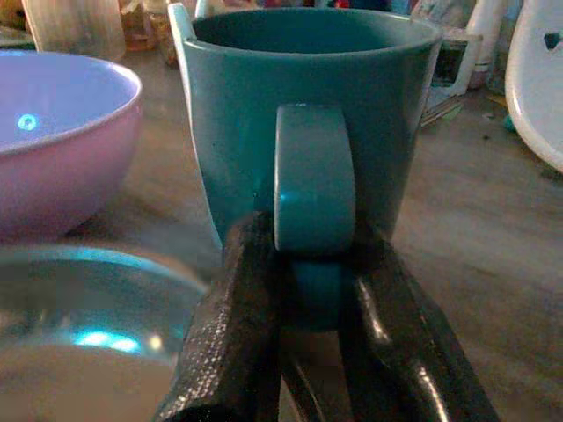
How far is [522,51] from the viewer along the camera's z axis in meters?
0.250

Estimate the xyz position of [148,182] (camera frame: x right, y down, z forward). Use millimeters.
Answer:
(-84, -16, 224)

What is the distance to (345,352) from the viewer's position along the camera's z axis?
0.074 metres

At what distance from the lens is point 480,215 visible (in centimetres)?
21.6

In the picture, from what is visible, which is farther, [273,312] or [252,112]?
[252,112]

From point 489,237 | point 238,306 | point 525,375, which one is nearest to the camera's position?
point 238,306

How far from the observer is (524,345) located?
0.143 meters

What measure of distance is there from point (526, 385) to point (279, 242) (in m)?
0.122

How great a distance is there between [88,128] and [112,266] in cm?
5.1

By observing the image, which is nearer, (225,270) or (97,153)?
(225,270)

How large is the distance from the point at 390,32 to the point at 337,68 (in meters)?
0.074

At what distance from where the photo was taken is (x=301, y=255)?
0.072 metres

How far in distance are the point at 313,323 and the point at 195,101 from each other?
0.234 ft

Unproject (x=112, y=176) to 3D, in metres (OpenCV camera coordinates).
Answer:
(-0.073, -0.013, 0.154)

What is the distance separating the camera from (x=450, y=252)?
187 mm

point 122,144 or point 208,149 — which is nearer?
point 208,149

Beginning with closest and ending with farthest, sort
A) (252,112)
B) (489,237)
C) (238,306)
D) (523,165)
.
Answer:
(238,306)
(252,112)
(489,237)
(523,165)

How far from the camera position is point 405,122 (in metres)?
0.105

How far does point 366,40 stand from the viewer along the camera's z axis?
0.149 m

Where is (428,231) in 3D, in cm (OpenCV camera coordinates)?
(8.4, 1.4, 20.0)

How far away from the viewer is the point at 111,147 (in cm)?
14.4

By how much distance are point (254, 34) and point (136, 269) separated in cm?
10.5

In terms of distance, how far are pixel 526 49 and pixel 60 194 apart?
30.0cm
